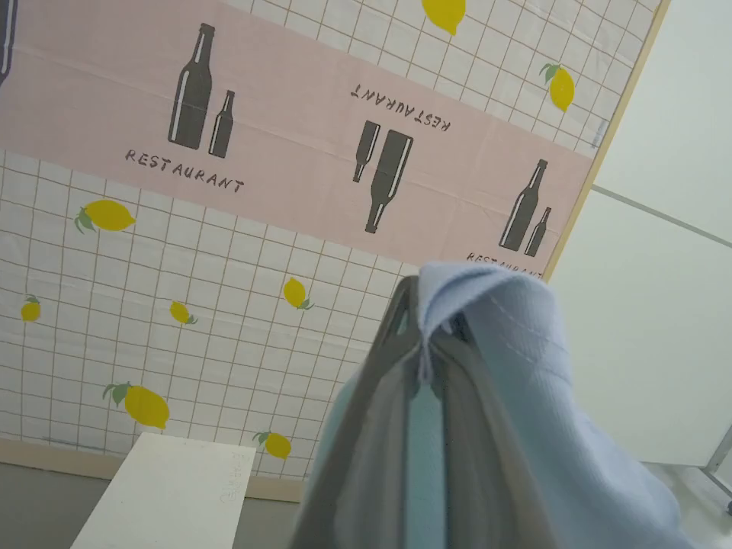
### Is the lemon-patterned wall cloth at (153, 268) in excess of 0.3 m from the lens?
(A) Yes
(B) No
(A) Yes

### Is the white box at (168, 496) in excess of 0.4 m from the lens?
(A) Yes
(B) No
(A) Yes

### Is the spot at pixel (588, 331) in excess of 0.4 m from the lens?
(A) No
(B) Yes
(B) Yes

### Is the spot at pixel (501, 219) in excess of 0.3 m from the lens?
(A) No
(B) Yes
(B) Yes

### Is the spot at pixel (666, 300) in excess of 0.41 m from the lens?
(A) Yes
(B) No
(A) Yes

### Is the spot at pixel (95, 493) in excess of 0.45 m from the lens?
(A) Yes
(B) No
(A) Yes

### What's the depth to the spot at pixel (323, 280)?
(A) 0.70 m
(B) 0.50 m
(A) 0.70 m

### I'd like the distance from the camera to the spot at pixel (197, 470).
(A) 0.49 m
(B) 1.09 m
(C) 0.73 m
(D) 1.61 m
(C) 0.73 m

